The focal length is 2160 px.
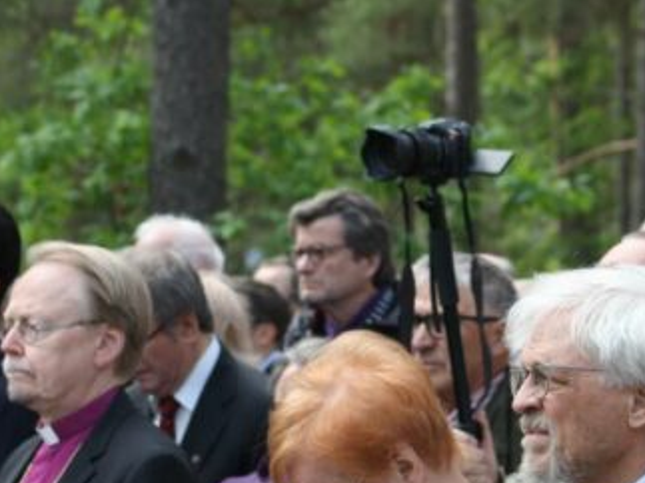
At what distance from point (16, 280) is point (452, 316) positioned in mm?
1057

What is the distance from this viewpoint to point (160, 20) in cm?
1252

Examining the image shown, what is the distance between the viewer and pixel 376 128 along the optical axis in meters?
5.38

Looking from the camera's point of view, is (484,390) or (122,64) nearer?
(484,390)

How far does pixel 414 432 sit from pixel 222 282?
3344 millimetres

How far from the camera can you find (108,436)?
4816mm

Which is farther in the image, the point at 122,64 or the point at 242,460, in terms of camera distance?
the point at 122,64

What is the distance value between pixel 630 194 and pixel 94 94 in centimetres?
1794

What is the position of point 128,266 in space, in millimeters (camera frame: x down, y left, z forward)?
(60, 463, 5181)

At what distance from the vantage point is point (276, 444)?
4.01m

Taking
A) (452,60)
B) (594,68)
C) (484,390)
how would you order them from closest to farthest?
(484,390)
(452,60)
(594,68)

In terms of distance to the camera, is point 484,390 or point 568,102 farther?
point 568,102

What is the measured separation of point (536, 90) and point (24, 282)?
24590mm

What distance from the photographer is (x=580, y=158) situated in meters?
28.6

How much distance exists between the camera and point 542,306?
12.9 ft

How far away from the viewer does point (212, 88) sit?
12527 mm

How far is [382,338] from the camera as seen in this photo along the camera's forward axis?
4154 millimetres

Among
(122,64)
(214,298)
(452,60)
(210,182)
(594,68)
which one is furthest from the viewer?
(594,68)

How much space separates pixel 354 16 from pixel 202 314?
19920 mm

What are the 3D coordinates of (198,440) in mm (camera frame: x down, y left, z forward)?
(575, 359, 6246)

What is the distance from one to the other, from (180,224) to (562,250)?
57.2ft

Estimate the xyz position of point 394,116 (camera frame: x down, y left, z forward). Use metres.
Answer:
(-0.94, -0.54, 16.25)

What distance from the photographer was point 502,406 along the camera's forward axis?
5.98m
